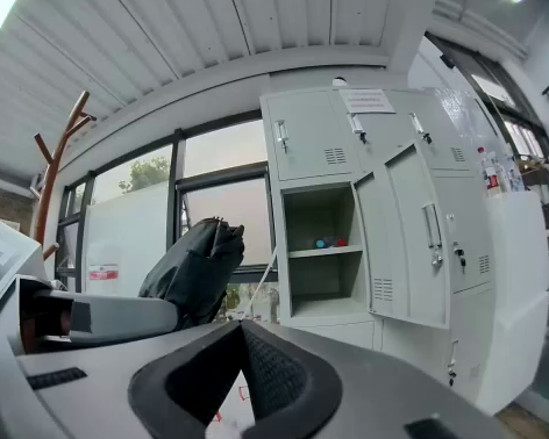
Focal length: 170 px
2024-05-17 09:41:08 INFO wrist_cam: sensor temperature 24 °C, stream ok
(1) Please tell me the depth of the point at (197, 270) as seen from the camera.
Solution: roughly 14.3 cm
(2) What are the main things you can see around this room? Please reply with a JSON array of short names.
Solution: ["metal lockers", "windows", "wooden coat stand", "black bag-like object", "tree", "bottle", "paper sign"]
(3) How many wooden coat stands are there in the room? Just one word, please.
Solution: One
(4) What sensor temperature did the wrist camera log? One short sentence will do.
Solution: The wrist camera logged a sensor temperature of 24 °C.
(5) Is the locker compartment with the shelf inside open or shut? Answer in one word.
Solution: Open
